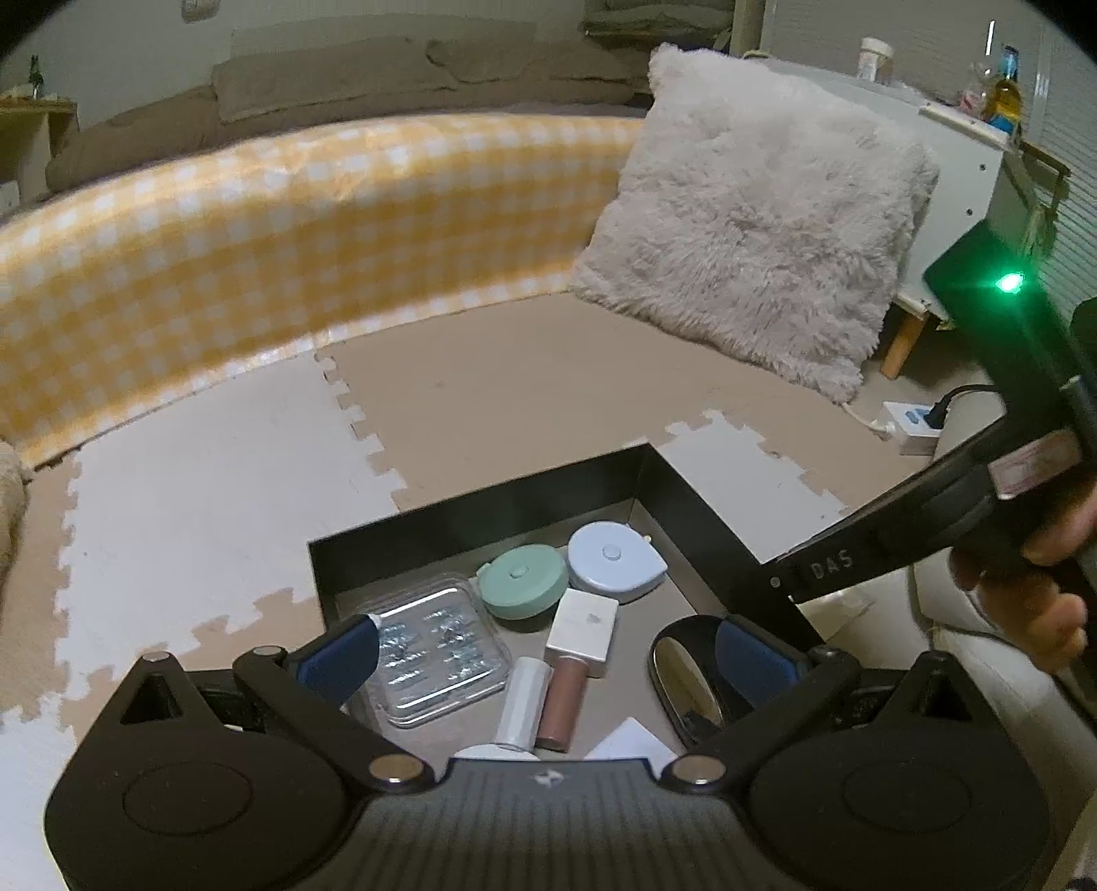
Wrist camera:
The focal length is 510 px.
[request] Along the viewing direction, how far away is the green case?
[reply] 10.8 inches.
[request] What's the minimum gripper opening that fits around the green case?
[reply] 1.9 inches.
